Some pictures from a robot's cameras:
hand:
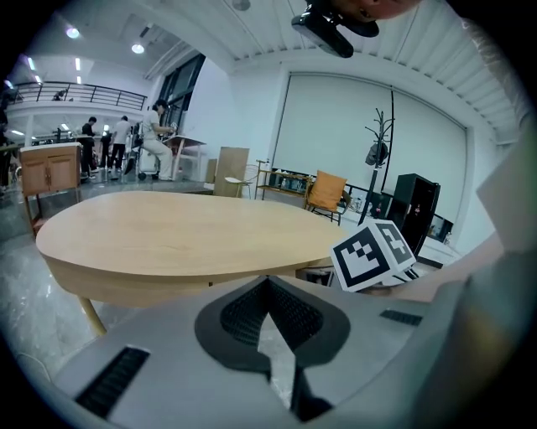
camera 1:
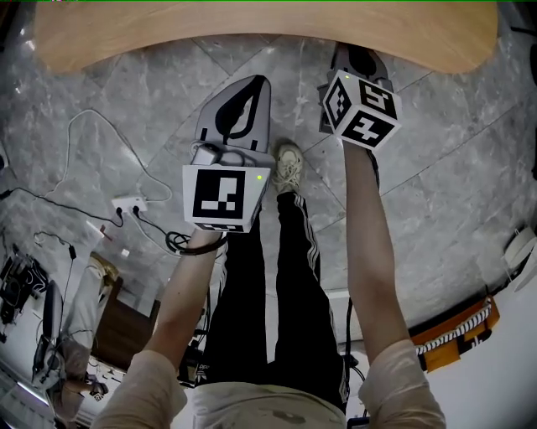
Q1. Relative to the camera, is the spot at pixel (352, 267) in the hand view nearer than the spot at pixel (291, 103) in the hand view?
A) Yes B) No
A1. A

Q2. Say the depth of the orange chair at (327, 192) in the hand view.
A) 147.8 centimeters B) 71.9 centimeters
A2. A

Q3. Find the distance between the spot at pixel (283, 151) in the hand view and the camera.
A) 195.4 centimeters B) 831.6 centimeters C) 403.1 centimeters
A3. A

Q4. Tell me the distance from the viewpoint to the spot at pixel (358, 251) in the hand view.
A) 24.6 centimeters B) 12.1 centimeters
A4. B

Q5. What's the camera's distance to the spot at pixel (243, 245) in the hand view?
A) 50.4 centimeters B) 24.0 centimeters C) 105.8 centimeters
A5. B

